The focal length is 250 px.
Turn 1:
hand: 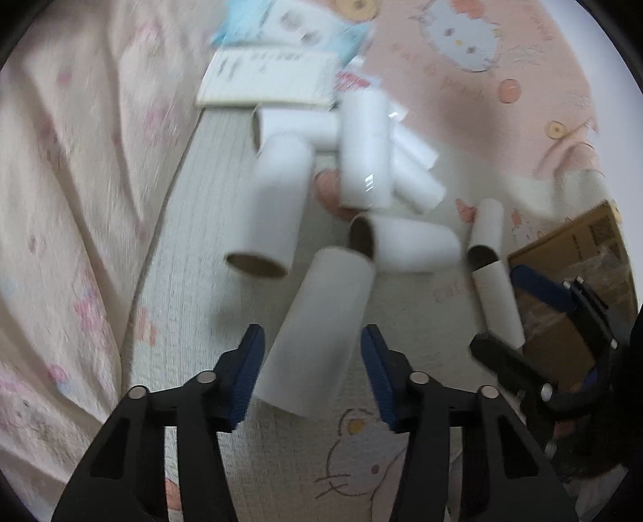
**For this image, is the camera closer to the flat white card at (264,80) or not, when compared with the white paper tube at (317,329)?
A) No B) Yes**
A

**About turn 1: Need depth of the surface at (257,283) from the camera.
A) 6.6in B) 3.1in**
A

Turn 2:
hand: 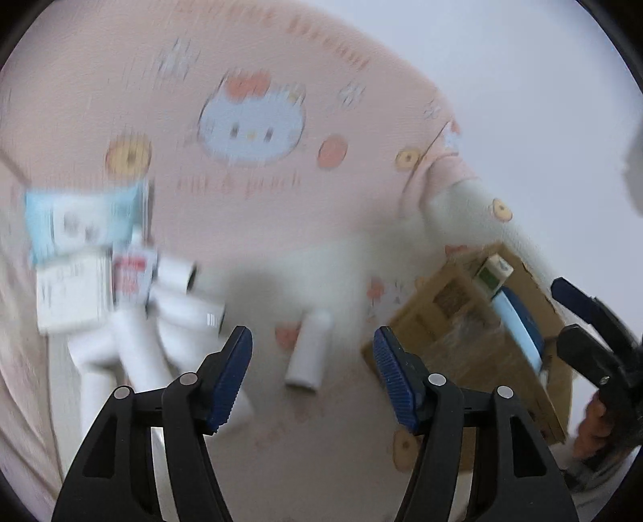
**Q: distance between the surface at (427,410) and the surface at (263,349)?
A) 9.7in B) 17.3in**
A

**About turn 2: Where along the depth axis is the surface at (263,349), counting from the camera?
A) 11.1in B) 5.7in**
A

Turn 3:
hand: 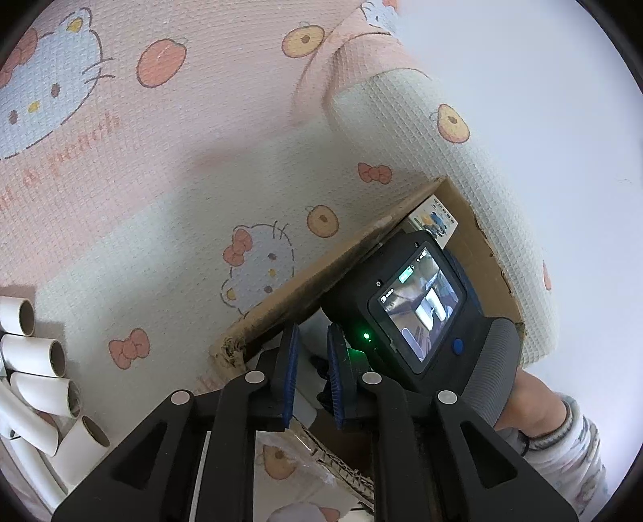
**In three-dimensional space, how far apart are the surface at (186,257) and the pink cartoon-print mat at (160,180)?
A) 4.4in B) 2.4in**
A

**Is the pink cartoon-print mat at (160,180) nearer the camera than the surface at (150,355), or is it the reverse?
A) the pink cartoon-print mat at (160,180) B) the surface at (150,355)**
B

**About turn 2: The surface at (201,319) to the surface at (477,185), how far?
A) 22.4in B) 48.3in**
A

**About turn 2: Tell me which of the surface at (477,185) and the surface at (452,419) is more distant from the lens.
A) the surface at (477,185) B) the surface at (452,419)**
A

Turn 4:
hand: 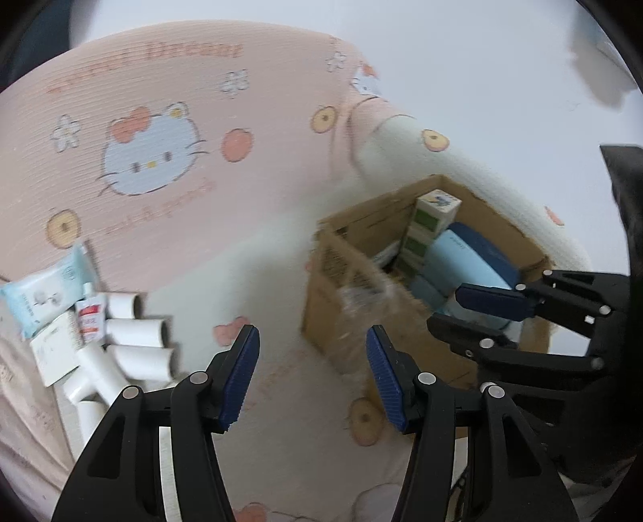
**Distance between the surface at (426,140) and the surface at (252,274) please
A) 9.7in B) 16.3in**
B

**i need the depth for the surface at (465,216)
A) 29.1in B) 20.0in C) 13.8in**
C

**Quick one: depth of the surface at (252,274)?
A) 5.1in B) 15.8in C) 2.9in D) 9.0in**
B

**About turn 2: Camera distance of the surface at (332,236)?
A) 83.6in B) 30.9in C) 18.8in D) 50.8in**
C

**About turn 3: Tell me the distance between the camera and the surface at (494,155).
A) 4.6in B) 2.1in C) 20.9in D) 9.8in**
D

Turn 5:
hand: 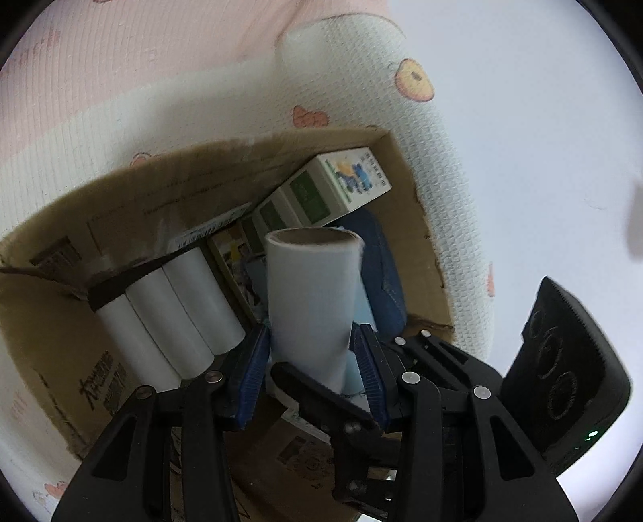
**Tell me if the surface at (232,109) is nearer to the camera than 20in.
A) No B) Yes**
B

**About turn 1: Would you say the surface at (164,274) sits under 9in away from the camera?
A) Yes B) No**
A

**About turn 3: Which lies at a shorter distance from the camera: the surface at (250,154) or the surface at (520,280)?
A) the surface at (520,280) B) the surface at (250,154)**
A

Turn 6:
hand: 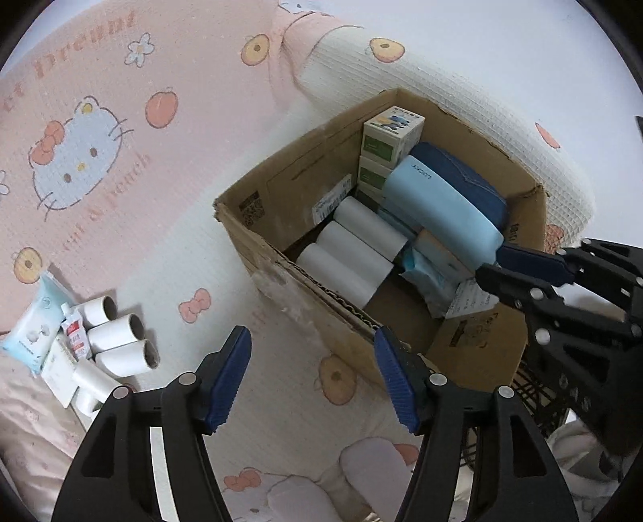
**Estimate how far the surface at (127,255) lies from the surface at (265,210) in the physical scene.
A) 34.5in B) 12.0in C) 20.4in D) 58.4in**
B

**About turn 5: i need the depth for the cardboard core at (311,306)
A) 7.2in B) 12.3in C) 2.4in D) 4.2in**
D

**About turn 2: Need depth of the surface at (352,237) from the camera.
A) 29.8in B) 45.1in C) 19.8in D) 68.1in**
C

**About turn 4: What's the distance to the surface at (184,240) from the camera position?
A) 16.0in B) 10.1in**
A

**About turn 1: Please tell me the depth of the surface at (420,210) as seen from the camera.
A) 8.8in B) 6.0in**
A

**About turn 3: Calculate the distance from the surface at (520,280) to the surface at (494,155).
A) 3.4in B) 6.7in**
B

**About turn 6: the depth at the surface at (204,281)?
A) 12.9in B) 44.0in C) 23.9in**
A

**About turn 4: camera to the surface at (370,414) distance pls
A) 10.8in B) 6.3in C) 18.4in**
A

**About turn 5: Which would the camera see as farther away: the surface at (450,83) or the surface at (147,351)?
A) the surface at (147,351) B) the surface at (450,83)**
B

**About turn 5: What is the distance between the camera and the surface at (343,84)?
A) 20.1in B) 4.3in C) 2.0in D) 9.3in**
D

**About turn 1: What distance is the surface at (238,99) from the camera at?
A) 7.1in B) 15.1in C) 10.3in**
A

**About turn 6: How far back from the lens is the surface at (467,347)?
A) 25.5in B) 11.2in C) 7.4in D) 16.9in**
C

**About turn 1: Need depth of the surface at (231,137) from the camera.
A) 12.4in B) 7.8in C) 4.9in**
B

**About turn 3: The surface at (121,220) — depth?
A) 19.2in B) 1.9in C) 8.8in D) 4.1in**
C

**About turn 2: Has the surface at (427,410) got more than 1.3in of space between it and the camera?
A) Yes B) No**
A

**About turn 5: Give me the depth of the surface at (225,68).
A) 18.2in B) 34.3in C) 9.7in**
C

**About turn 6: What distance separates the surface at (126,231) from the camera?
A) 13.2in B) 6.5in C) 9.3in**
A

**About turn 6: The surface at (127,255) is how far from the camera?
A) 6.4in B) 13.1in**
B

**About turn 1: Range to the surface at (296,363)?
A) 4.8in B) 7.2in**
A

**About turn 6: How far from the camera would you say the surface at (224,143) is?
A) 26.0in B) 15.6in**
B

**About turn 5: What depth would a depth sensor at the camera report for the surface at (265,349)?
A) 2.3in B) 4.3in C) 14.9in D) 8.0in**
B

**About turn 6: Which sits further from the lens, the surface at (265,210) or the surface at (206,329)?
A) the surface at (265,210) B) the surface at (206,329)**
B

